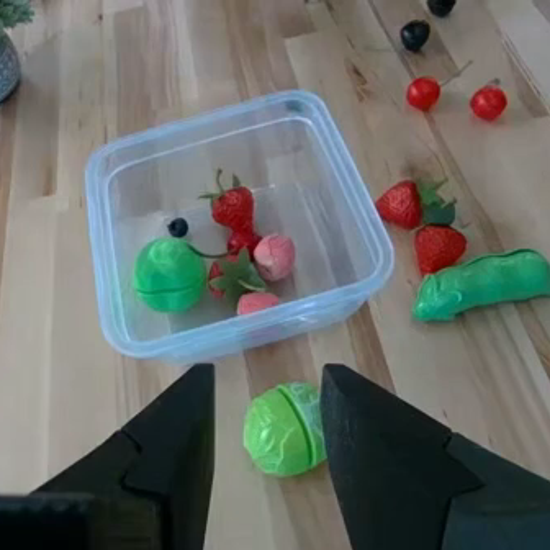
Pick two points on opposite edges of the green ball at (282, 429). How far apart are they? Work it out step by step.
Real span ≈ 4.9 cm
Edges: (278, 385), (288, 475)
Span in the image = √((288 − 278)² + (475 − 385)²) = 91 px
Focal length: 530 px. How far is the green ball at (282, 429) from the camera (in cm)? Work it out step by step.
Depth = focal length × real span ÷ span in the image = 530 × 4.9 ÷ 91 = 28.5 cm
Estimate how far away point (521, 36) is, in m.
0.47
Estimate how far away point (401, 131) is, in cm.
43.3
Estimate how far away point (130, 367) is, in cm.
36.5
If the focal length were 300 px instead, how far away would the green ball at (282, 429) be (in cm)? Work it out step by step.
Depth = focal length × real span ÷ span in the image = 300 × 4.9 ÷ 91 = 16.2 cm
